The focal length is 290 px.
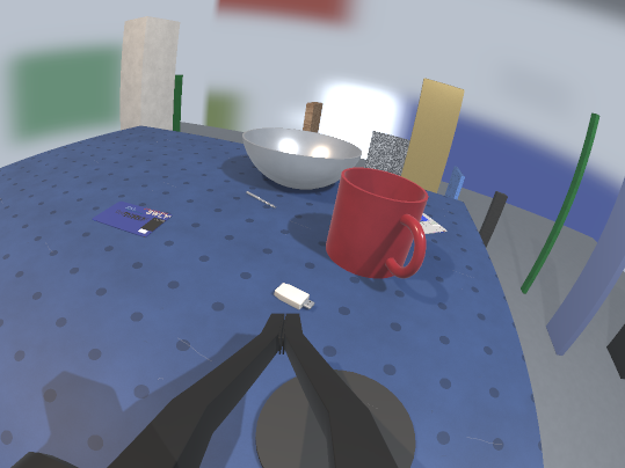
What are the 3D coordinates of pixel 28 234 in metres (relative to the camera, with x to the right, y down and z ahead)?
(-0.311, 0.007, 0.207)

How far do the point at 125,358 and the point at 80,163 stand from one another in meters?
0.442

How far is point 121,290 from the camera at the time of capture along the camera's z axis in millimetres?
191

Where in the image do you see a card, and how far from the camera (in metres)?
(132,218), 0.280 metres

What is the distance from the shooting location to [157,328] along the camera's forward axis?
0.565 feet

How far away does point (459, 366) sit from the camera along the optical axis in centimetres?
18.6

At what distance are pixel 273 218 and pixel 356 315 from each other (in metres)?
0.165

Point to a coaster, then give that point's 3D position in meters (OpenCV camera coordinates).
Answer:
(304, 441), at (-0.002, 0.110, 0.125)

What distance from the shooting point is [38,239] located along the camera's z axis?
0.207 meters

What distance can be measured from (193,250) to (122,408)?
0.537ft

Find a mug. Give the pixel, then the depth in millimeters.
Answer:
(377, 224), 242 millimeters

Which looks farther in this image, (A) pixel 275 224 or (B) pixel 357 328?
(A) pixel 275 224

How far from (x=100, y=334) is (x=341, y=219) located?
0.221 m

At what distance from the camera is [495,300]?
0.865 ft

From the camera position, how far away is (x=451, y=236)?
0.380m

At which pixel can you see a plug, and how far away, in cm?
[293,297], 22.1 cm

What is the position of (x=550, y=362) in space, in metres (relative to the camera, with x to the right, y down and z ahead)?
(1.541, 0.843, 1.293)

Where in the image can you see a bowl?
[299, 166]

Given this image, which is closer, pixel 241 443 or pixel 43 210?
pixel 241 443

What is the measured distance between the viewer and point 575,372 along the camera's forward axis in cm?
119.6

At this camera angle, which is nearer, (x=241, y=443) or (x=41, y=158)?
(x=241, y=443)

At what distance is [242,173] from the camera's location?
0.456m
